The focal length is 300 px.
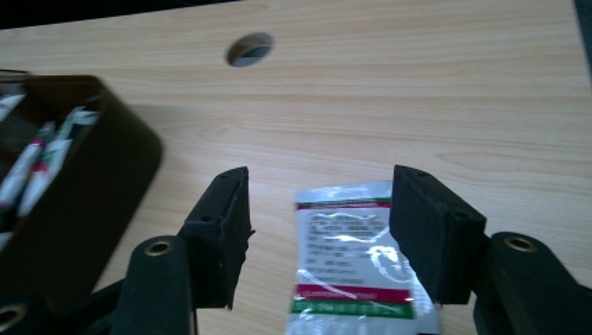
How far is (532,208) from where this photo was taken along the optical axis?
0.157 m

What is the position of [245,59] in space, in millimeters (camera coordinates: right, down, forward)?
(-49, -105, 296)

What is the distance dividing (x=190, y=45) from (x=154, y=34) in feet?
0.239

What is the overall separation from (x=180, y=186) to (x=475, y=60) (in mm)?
233

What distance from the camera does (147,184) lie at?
233 mm

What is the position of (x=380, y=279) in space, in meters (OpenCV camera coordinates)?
(0.044, 0.058, 0.157)

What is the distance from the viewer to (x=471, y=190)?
0.556 feet

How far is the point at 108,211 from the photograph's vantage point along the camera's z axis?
204mm

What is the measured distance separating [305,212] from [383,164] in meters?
0.059

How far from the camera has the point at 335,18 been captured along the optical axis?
28.3cm

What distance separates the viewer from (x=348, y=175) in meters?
0.196

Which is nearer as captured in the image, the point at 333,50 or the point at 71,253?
the point at 71,253

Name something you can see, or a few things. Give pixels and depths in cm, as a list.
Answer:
- box (90, 196): 19.1 cm
- silver sachet (349, 257): 16.7 cm

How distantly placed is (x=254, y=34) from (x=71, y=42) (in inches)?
11.53

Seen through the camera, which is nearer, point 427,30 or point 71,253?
point 71,253

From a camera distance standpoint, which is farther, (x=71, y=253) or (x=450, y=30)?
(x=450, y=30)

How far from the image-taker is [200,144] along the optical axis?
0.246 metres

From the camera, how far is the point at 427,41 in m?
0.237
